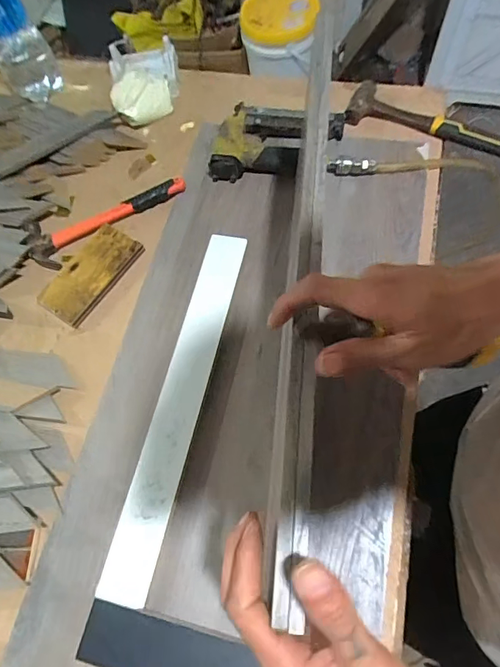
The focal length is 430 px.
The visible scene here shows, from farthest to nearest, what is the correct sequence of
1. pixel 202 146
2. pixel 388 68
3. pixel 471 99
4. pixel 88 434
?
pixel 388 68, pixel 471 99, pixel 202 146, pixel 88 434

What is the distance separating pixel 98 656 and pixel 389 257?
1.870 feet

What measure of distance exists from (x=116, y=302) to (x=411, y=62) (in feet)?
7.30

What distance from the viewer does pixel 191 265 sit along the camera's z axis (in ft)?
1.97

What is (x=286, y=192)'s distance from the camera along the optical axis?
65.5cm

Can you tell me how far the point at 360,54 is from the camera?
6.397ft

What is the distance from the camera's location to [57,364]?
0.58 m

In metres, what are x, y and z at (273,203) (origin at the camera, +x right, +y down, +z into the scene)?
(0.035, -0.195, 0.651)

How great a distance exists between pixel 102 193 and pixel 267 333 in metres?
0.38

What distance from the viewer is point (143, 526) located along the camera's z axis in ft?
1.54

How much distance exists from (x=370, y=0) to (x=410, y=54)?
413mm

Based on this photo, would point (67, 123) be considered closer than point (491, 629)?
No

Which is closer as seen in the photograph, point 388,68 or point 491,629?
point 491,629

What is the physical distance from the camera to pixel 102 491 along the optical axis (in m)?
0.50

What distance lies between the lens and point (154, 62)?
31.22 inches

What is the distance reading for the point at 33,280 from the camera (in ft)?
2.13

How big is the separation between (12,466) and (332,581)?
1.308 feet

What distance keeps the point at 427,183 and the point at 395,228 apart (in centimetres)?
10.4

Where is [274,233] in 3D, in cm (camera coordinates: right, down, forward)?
(3.5, -14.4, 62.5)

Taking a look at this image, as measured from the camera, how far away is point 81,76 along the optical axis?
0.79 metres

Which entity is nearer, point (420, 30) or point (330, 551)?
point (330, 551)

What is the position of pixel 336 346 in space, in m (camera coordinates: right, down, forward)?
(0.053, 0.008, 0.267)

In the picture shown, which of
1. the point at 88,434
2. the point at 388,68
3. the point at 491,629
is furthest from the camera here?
the point at 388,68
